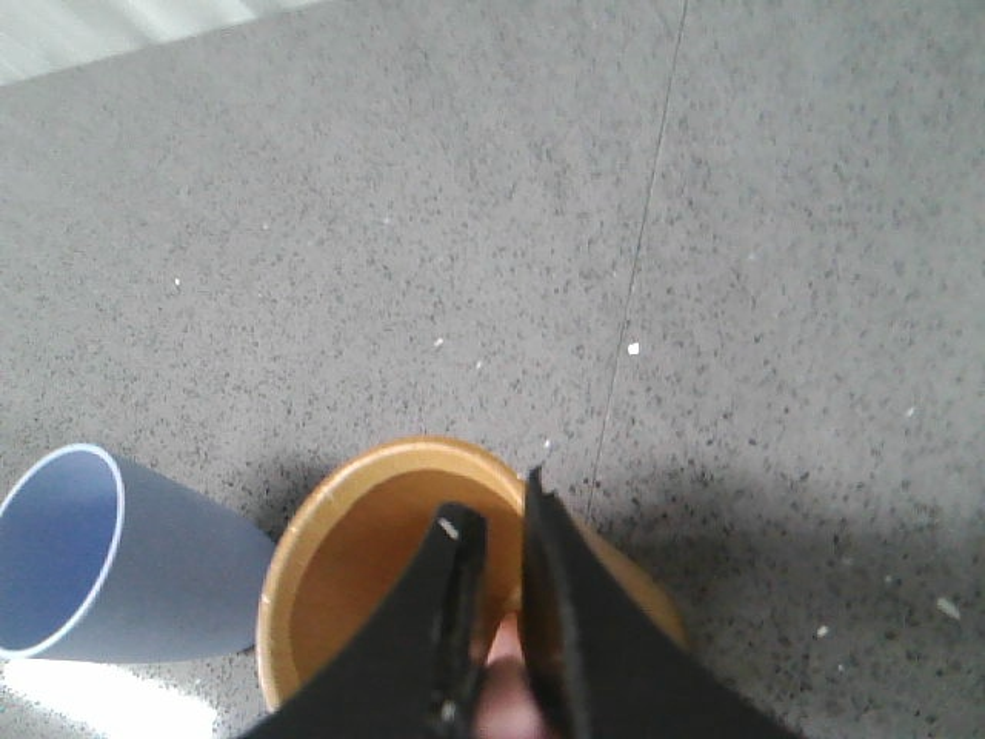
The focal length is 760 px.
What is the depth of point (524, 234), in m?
0.387
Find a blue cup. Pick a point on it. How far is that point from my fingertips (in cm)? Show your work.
Where the fingertips would meet: pixel (507, 559), depth: about 11.7 cm
Blue cup: pixel (125, 568), depth: about 26.4 cm
Forward = object depth - fingertip depth = 26.4 - 11.7 = 14.7 cm
Right of the fingertips: about -12.8 cm
Down from the fingertips: about 4.3 cm
Total distance = sqrt(forward^2 + right^2 + down^2) = sqrt(14.7^2 + (-12.8)^2 + 4.3^2) = 20.0 cm
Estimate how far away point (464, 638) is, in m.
0.077
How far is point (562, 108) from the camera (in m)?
0.414
